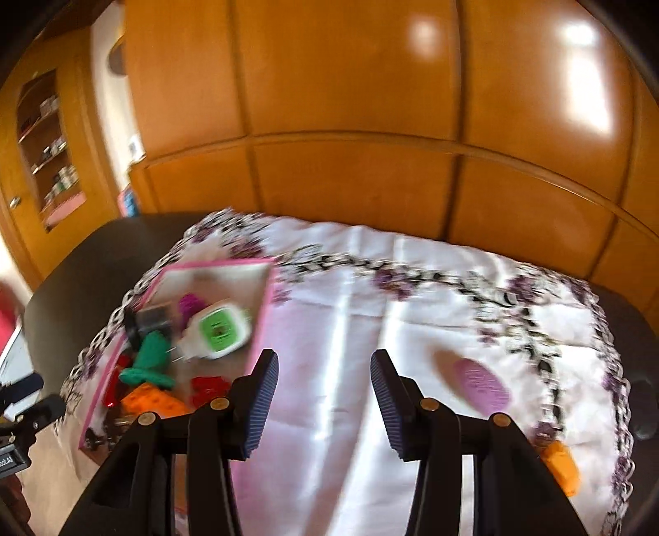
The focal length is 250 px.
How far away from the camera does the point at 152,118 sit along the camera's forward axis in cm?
42.4

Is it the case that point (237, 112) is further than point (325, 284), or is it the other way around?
point (237, 112)

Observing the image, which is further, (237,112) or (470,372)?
(237,112)

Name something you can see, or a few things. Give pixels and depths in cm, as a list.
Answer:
- box (264,313): 26.1 cm

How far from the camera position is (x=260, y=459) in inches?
6.93

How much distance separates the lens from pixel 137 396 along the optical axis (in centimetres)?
18.3

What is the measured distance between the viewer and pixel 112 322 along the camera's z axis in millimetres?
304

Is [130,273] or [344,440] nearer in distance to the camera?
[344,440]

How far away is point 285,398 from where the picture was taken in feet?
0.723

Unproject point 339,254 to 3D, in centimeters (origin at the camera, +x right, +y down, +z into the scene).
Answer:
(2.3, -5.1, 37.2)

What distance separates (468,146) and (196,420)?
450mm

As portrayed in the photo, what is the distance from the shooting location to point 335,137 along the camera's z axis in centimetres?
37.7

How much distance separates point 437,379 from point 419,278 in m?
0.149

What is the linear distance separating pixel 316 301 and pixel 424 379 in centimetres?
15.5

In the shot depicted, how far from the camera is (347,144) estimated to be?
0.378 metres

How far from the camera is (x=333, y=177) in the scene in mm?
429

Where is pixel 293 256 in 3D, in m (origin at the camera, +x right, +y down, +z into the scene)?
(-0.045, -0.047, 0.374)

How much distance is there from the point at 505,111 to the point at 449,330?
1.136 feet
